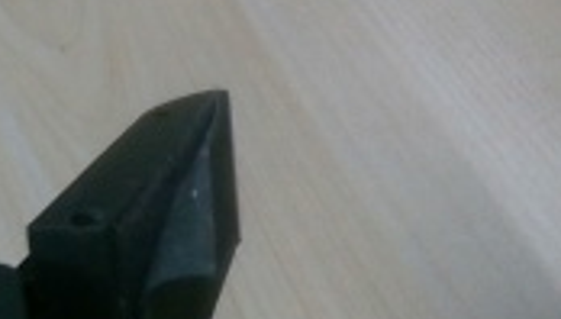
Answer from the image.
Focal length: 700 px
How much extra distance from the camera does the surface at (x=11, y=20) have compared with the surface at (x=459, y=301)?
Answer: about 2.9 inches
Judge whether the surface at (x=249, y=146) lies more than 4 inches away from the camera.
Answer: yes
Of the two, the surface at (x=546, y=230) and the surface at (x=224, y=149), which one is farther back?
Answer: the surface at (x=546, y=230)
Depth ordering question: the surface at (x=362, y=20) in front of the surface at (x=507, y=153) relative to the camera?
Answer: no
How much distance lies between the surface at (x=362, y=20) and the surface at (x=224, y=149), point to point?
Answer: about 4.2 inches
